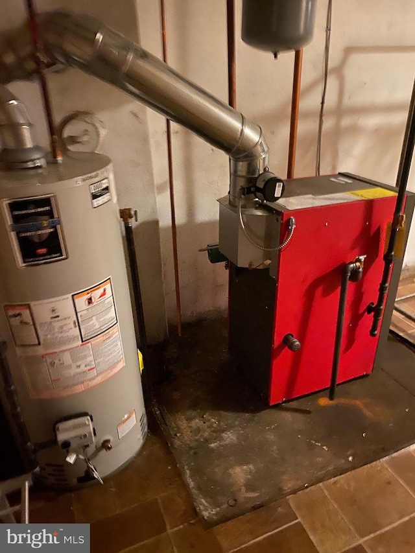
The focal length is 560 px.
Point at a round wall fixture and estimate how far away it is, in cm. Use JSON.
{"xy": [81, 132], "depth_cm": 236.2}
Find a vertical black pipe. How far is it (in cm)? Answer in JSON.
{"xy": [137, 299], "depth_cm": 233.1}
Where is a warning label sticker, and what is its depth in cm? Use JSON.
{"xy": [67, 341], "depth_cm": 193.7}
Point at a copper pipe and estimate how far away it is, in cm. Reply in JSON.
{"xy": [294, 113], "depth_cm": 256.6}
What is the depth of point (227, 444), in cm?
237.0
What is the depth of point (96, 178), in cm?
185.6
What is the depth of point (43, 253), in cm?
181.2
